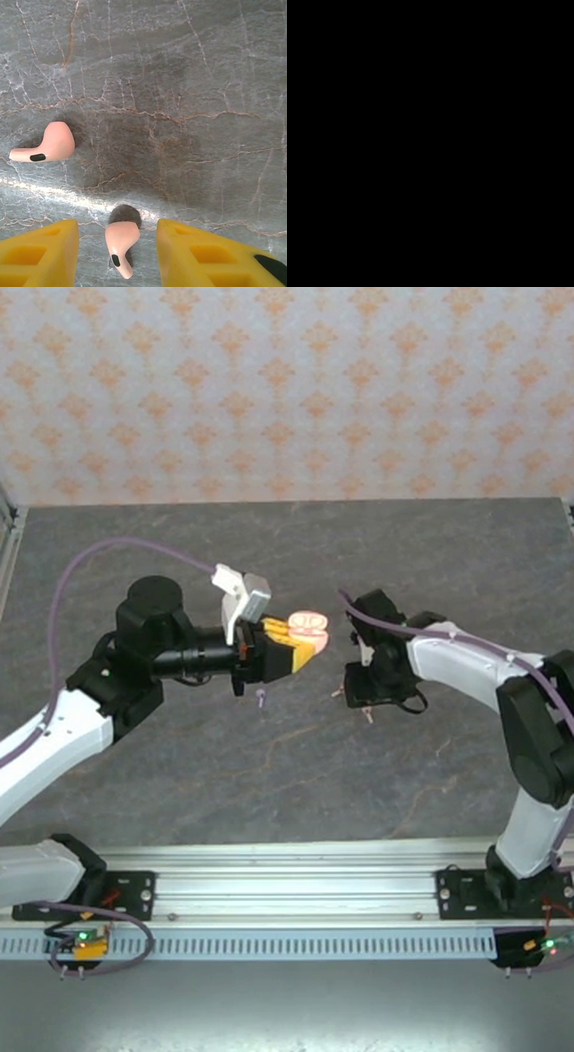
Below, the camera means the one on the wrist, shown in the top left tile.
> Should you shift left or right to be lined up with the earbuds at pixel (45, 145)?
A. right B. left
B.
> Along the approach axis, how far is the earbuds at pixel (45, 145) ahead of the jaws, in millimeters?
17 mm
